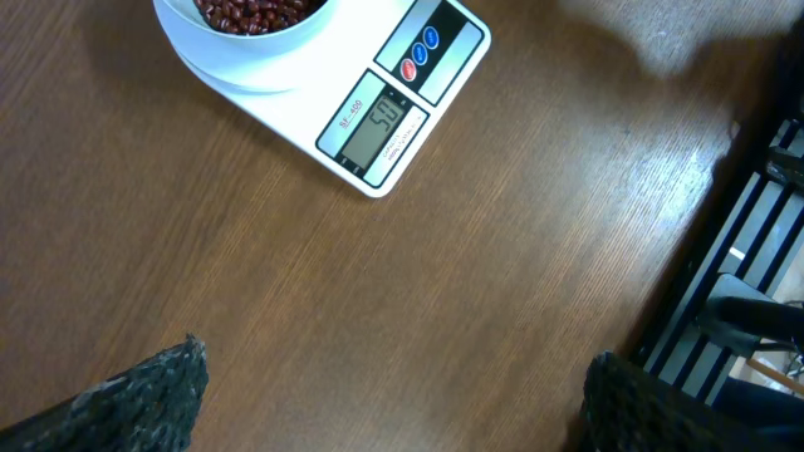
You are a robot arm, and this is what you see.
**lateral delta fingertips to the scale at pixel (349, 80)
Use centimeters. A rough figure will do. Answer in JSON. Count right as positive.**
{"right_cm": -4}

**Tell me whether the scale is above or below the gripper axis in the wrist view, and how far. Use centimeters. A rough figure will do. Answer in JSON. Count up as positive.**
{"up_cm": 4}

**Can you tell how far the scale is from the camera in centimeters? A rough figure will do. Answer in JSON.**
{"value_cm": 29}

